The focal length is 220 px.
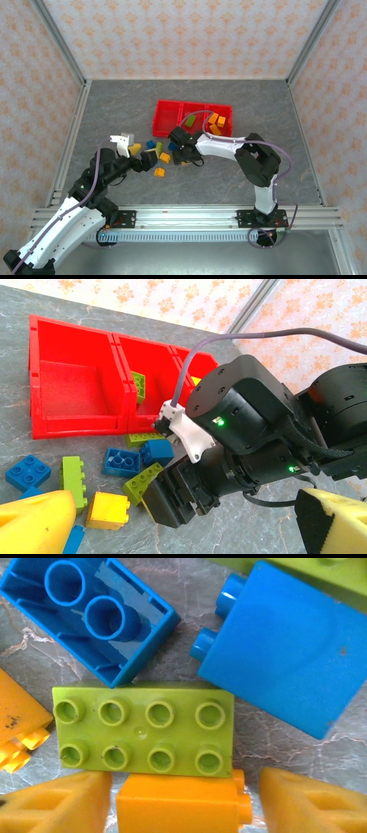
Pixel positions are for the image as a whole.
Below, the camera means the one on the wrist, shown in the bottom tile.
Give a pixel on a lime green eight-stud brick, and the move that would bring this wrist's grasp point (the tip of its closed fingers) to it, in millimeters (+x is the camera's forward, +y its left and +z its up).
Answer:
[143,729], offset (-18, 15, 23)

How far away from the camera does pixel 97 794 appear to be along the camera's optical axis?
75 mm

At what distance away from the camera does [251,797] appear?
0.099 m

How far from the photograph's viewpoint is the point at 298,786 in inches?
2.86

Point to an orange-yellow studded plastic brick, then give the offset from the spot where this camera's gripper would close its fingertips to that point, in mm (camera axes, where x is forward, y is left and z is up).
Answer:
[178,810], offset (-26, 3, 0)

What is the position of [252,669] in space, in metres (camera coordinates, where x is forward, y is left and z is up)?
(0.058, -0.017, 0.006)

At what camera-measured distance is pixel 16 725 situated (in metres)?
0.084

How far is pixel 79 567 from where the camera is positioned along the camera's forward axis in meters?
0.068

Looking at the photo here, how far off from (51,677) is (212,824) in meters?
0.088

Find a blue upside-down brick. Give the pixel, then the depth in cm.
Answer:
(86, 615), 6.9 cm

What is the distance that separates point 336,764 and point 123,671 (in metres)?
0.092

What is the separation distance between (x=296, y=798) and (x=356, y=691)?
35 mm

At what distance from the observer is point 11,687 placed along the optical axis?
0.095 m

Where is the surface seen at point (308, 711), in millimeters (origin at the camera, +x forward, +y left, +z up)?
(58, -32, -5)

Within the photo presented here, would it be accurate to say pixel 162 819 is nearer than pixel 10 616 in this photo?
Yes

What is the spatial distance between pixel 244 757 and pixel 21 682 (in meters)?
0.104

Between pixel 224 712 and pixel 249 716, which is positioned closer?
pixel 224 712

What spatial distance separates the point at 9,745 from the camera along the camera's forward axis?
0.267ft

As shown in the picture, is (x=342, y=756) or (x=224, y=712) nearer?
(x=224, y=712)

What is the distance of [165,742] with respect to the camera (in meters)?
0.075
